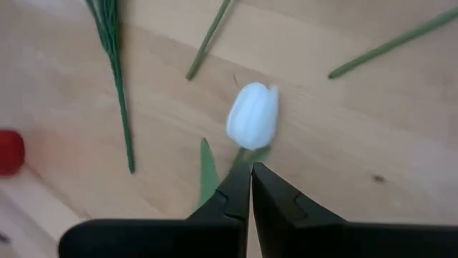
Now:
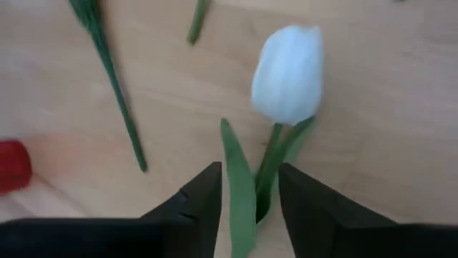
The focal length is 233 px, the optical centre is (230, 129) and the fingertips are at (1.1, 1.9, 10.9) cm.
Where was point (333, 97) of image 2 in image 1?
[284, 136]
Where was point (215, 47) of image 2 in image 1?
[205, 85]
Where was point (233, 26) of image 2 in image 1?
[221, 73]
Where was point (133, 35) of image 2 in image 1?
[144, 65]
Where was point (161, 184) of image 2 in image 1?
[145, 186]
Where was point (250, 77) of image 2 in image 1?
[227, 111]
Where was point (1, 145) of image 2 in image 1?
[1, 133]
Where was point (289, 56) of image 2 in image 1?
[253, 102]
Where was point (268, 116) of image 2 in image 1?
[235, 141]
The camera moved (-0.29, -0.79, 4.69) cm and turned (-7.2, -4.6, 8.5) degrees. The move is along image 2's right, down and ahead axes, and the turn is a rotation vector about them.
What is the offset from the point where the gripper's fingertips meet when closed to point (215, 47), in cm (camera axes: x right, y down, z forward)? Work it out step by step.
In image 1: (205, 85)
Lens distortion: small
Corrected for the turn = (205, 85) rotated by (7.2, 4.6, -8.5) degrees = (215, 57)
Parallax in y = 57 - 47 = 10 px
Pixels from centre = 57 - 129 = -72 px
Depth = (focal length * move down - pixels from centre * move ahead) / parallax = (233 * (-0.79) - (-72) * 4.69) / 10 = (-184.07 - (-337.68)) / 10 = 153.61 / 10 = 15.4 cm
Right of the camera = (x - centre x) * depth / focal length = (215 - 230) * 15.4 / 233 = -1.0 cm
Down from the camera = (y - centre y) * depth / focal length = (47 - 129) * 15.4 / 233 = -5.4 cm
Offset = (right, down, depth) - fingertips = (-1.0, -5.4, 15.4) - (1.1, 1.9, 10.9) = (-2.1, -7.3, 4.5) cm
Between the fingers? no
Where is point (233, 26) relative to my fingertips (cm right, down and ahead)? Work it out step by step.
In image 1: (221, 73)
Lens distortion: small
Corrected for the turn = (221, 73) rotated by (7.2, 4.6, -8.5) degrees = (229, 42)
Parallax in y = 42 - 26 = 16 px
Pixels from centre = 42 - 129 = -87 px
Depth = (focal length * move down - pixels from centre * move ahead) / parallax = (233 * (-0.79) - (-87) * 4.69) / 16 = (-184.07 - (-408.03)) / 16 = 223.96 / 16 = 14.0 cm
Right of the camera = (x - centre x) * depth / focal length = (233 - 230) * 14.0 / 233 = 0.2 cm
Down from the camera = (y - centre y) * depth / focal length = (26 - 129) * 14.0 / 233 = -6.2 cm
Offset = (right, down, depth) - fingertips = (0.2, -6.2, 14.0) - (1.1, 1.9, 10.9) = (-0.9, -8.1, 3.1) cm
Between the fingers? no
